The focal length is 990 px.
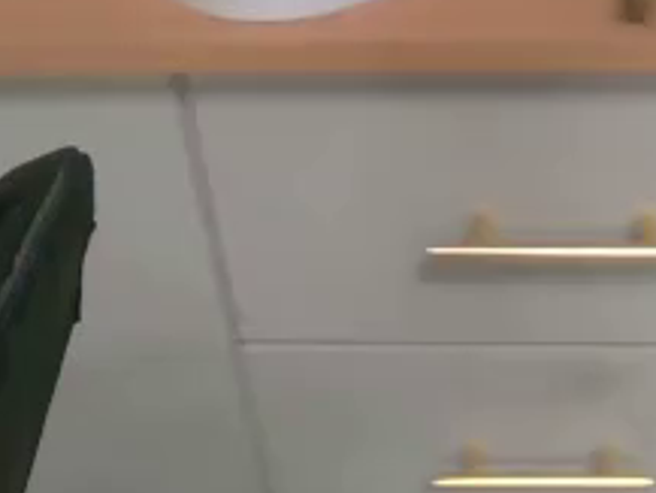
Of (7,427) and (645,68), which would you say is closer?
(7,427)

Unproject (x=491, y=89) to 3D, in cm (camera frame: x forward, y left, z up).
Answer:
(48.5, -8.1, 7.8)

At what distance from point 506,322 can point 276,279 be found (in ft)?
0.477

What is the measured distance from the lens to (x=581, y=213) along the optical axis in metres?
0.537

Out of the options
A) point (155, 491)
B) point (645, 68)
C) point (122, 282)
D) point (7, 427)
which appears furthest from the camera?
point (155, 491)

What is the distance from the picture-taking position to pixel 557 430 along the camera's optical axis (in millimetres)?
693

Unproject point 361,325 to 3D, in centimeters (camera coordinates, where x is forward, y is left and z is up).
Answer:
(63.8, -2.2, -4.9)

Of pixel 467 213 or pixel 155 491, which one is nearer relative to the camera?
pixel 467 213

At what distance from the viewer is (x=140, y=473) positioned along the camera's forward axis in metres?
0.812

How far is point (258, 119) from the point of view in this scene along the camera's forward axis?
1.681ft

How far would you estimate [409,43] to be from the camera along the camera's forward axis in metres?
0.456

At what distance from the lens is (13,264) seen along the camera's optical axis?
0.109 metres

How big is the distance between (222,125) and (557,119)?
0.172 meters

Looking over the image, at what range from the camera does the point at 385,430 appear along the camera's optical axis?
0.724 metres

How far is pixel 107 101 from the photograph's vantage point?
1.665 feet

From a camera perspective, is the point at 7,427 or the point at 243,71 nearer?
the point at 7,427

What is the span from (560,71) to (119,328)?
34.0cm

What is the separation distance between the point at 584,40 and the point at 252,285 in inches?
10.28

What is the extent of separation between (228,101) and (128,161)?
0.239 ft

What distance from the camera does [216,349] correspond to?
667mm

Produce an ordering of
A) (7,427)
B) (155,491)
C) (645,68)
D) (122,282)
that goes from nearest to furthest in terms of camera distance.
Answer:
(7,427) < (645,68) < (122,282) < (155,491)

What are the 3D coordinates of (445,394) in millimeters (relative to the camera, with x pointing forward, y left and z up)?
(680, -82, -100)

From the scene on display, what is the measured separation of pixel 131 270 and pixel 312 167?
5.69 inches
